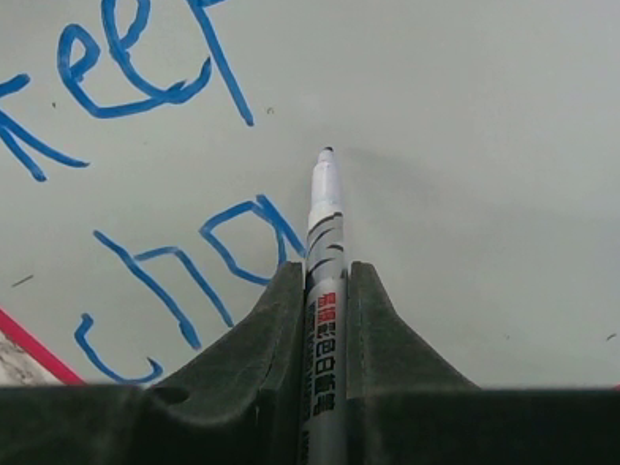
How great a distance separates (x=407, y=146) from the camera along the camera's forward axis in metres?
0.196

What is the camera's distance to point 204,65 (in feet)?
0.588

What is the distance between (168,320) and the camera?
22.7 centimetres

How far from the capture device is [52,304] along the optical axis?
8.70 inches

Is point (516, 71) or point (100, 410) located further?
point (516, 71)

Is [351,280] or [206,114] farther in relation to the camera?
[206,114]

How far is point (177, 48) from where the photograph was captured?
6.94 inches

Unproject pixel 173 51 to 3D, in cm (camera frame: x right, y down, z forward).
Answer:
(-3.9, -5.2, 17.7)

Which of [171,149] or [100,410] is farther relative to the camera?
[171,149]

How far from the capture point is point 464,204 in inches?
8.17

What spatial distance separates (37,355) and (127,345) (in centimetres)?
3.2

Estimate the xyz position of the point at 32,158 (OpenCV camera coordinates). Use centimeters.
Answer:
(-8.3, -2.2, 19.2)

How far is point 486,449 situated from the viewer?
3.4 centimetres

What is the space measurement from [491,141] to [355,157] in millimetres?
44

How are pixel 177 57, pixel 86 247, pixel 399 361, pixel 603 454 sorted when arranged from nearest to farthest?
pixel 603 454, pixel 399 361, pixel 177 57, pixel 86 247

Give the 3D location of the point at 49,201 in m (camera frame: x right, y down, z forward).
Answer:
(-0.081, -0.010, 0.199)

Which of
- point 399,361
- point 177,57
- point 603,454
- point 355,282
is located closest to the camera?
point 603,454

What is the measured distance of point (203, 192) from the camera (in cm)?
20.0

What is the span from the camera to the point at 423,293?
22.7 cm

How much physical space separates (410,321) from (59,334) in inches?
4.97

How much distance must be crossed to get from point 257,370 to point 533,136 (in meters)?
0.144

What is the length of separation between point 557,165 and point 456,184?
1.37 inches

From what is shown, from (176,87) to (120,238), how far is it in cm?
5.5
